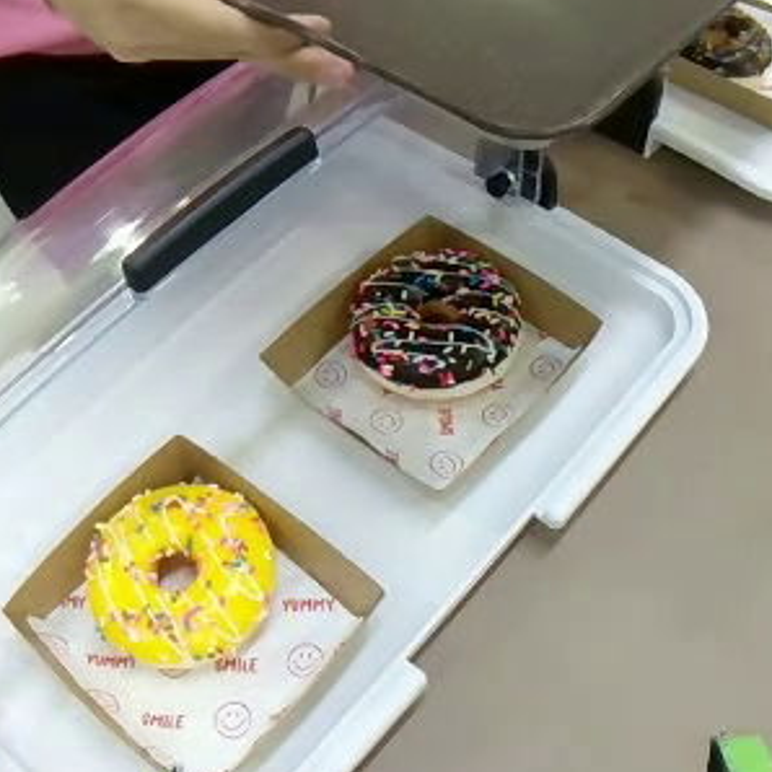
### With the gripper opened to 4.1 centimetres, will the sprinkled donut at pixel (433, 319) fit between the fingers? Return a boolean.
False

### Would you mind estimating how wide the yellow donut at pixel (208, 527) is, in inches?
I'd put it at 4 inches.

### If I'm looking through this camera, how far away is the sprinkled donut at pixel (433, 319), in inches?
Maybe 20 inches.

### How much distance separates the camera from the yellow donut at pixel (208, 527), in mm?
Approximately 443 millimetres.

